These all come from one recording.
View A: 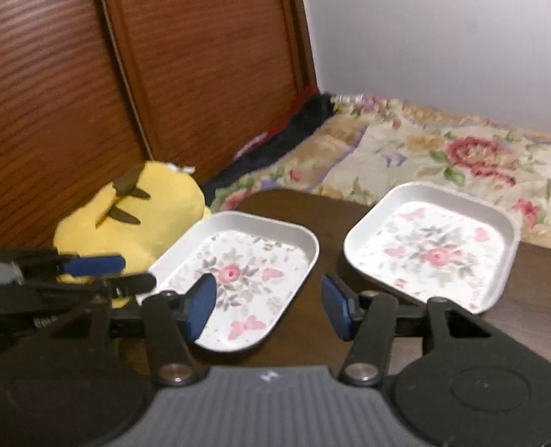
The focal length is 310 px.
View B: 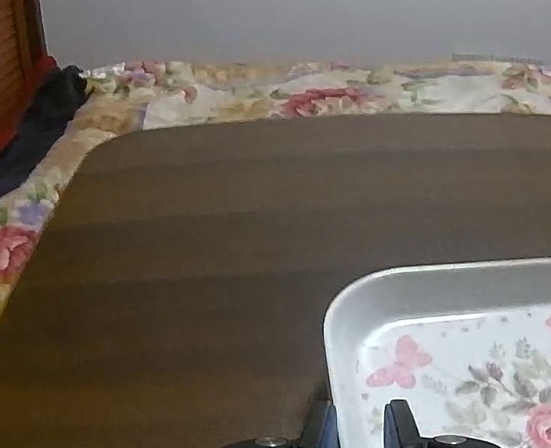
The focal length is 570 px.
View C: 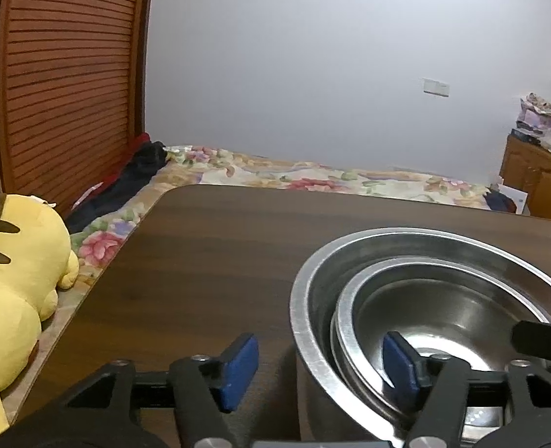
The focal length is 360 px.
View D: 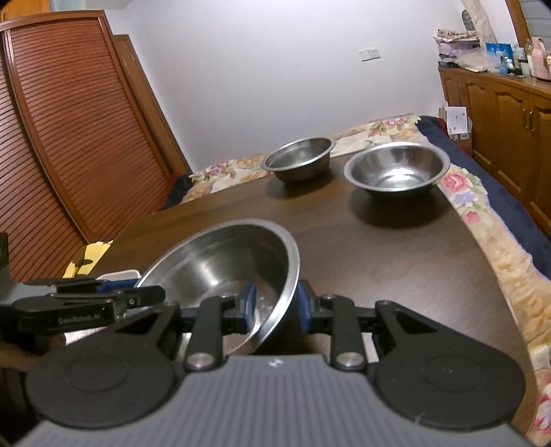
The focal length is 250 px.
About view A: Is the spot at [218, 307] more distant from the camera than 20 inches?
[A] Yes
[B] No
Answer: B
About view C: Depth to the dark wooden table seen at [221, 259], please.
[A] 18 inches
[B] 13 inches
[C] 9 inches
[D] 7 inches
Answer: B
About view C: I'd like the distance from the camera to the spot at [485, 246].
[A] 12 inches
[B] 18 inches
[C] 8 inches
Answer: C
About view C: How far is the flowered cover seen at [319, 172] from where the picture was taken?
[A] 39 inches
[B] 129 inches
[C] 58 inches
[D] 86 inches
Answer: C
